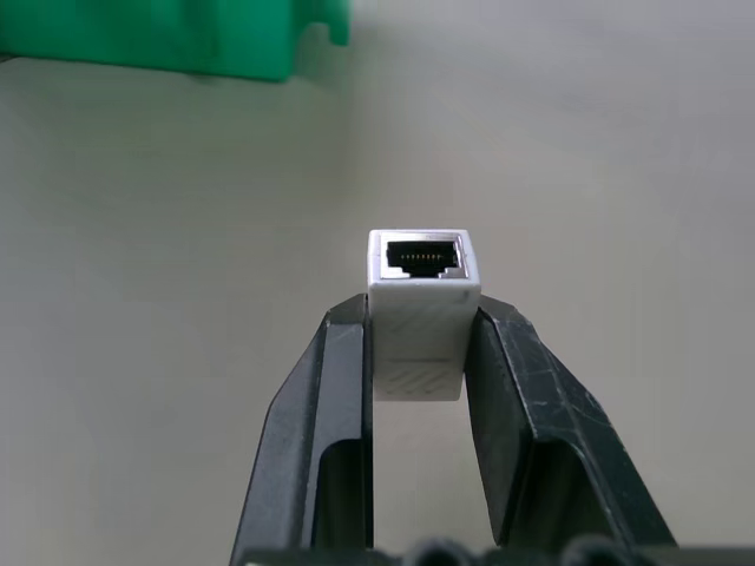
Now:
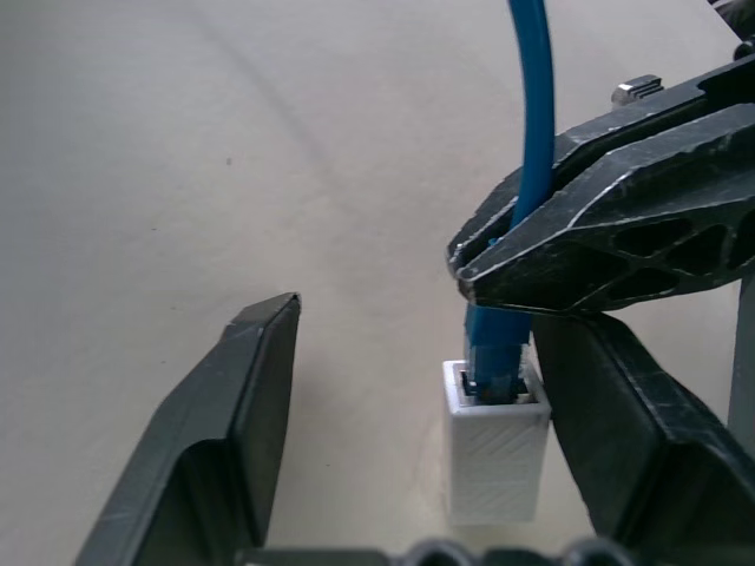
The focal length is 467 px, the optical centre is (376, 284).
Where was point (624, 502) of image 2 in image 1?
on the gripper
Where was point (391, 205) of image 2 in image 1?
[661, 170]
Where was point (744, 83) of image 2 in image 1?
out of view
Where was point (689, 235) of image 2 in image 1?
out of view
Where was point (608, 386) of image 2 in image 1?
on the gripper
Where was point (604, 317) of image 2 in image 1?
on the gripper
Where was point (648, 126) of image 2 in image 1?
out of view
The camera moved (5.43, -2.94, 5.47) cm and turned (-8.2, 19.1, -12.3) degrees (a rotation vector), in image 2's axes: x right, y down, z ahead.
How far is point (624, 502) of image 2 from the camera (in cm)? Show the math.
In image 1: it moves with the camera, so can't triangulate
Depth by eye ≈ 6.5 cm
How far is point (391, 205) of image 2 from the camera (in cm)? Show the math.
In image 1: (661, 170)
Lens distortion: small
Without the rotation = (661, 170) rotated by (8.2, -19.1, 12.3) degrees = (506, 160)
Shift in x = 506 - 391 = 115 px
Pixels from centre = 506 - 376 = 130 px
Depth = (focal length * move right - pixels from centre * move ahead) / shift = (467 * 5.43 - 130 * 5.47) / 115 = (2535.81 - 711.1) / 115 = 1824.71 / 115 = 15.9 cm
